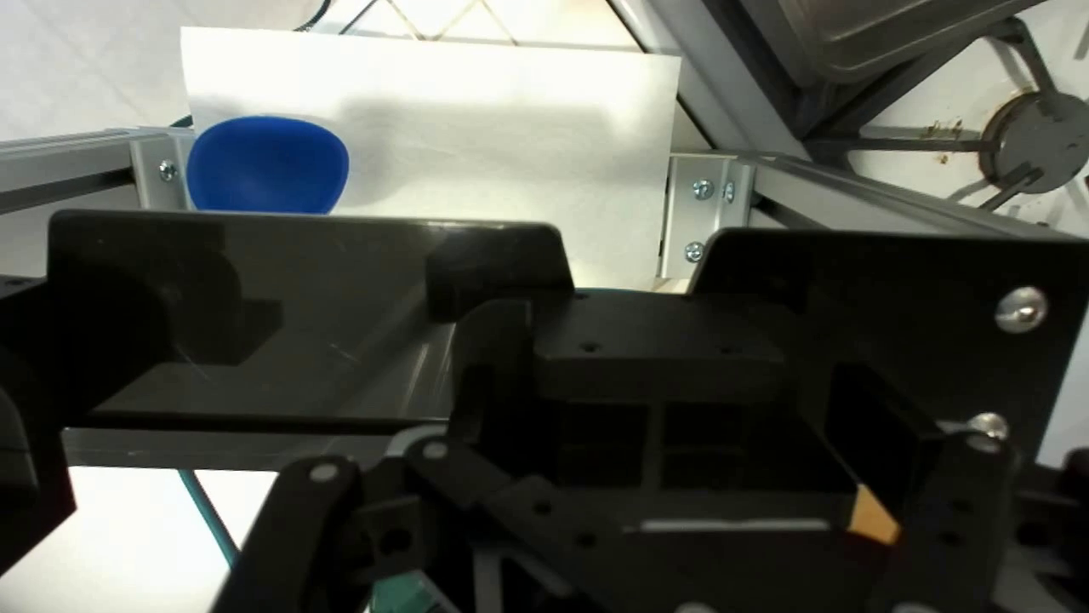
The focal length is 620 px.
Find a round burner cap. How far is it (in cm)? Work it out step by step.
Location: (1045, 141)
Endpoints: (1034, 94), (1034, 192)
Span in the image = 192 − 94 = 98 px
Real span ≈ 6.7 cm
Distance from the camera = focal length × real span / span in the image = 620 × 6.7 / 98 = 42.4 cm
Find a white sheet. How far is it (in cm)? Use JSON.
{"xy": [493, 133], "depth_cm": 37.6}
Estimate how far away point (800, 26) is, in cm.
33.7
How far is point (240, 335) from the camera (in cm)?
17.8
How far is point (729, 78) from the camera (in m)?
0.415
